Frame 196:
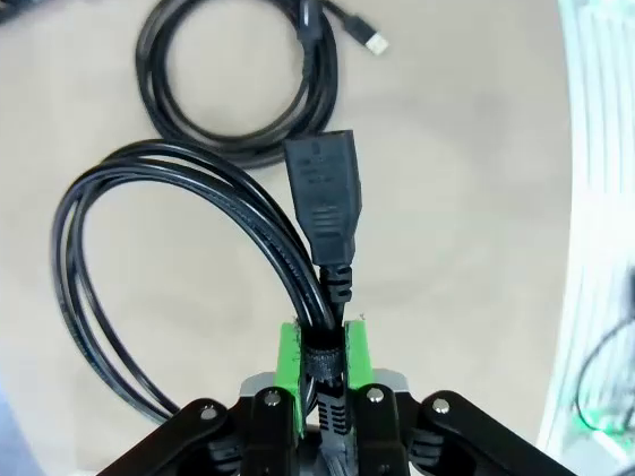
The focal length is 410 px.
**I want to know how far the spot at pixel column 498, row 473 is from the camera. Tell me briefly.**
Somewhere near 75 mm.

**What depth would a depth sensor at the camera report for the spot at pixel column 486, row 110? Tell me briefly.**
Approximately 286 mm.

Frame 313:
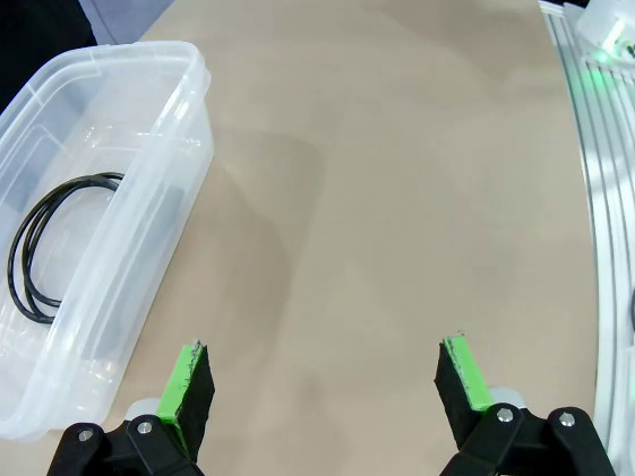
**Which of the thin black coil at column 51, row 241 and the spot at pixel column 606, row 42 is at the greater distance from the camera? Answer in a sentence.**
That would be the spot at pixel column 606, row 42.

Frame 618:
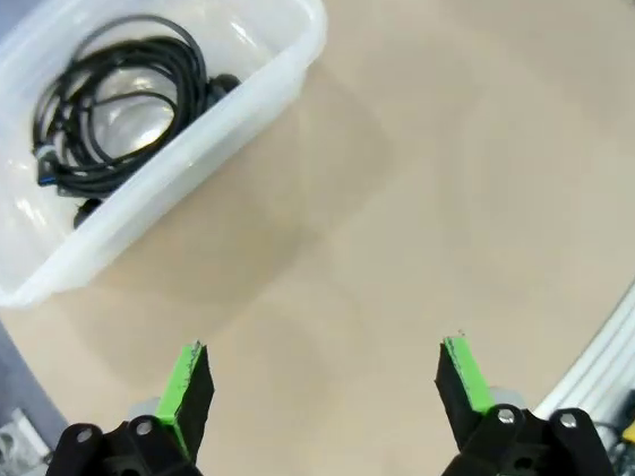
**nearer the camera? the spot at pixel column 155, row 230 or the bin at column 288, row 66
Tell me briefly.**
Going with the bin at column 288, row 66.

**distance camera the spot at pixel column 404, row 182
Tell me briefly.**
360 mm or so.

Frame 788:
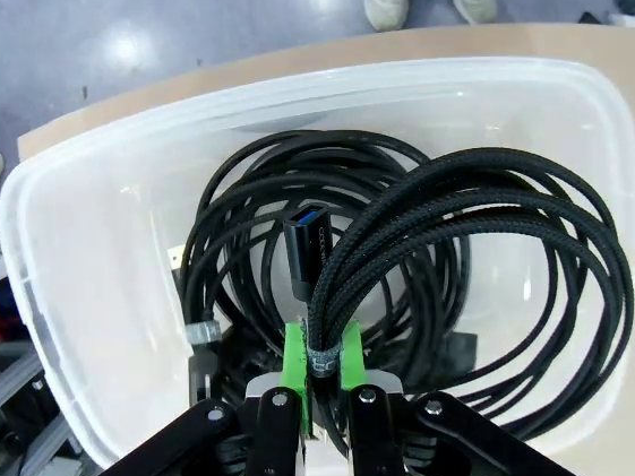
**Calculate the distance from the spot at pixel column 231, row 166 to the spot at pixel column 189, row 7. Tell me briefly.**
~1099 mm

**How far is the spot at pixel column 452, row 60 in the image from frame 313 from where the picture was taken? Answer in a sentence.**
I'd say 446 mm.

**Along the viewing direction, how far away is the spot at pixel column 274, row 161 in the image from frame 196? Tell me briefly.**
Looks like 292 mm.

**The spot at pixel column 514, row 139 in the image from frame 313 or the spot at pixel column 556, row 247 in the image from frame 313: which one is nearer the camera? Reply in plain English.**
Looks like the spot at pixel column 556, row 247 in the image from frame 313.

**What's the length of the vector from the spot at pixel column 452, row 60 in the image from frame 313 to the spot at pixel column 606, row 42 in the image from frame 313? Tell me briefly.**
528 mm

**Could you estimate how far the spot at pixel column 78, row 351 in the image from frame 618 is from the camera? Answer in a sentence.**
It's roughly 337 mm from the lens.

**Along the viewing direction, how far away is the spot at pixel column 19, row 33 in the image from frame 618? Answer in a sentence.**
It's 257 mm away.

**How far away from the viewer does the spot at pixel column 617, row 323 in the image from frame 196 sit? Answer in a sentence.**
The camera is 490 mm from the spot at pixel column 617, row 323 in the image from frame 196.

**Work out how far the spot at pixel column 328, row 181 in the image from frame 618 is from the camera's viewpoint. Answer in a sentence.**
Its depth is about 359 mm.

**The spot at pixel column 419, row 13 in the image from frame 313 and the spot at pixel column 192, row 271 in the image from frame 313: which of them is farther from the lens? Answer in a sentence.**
The spot at pixel column 419, row 13 in the image from frame 313 is the more distant one.

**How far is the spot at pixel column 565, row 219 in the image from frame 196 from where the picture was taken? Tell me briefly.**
Roughly 307 mm from the viewpoint.

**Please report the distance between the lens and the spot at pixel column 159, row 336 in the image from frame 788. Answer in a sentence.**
I'd say 297 mm.

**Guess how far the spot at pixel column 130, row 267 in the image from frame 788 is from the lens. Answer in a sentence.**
The camera is 291 mm from the spot at pixel column 130, row 267 in the image from frame 788.

